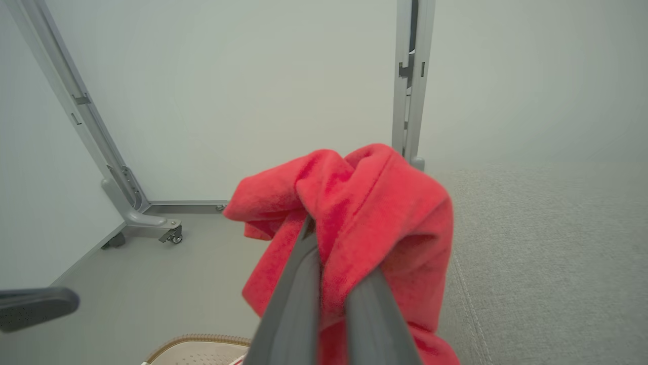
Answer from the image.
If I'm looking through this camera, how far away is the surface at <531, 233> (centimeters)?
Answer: 29.7
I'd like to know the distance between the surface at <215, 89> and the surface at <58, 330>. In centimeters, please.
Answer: 79.0
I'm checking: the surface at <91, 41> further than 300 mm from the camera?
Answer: Yes
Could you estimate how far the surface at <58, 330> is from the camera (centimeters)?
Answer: 62.8
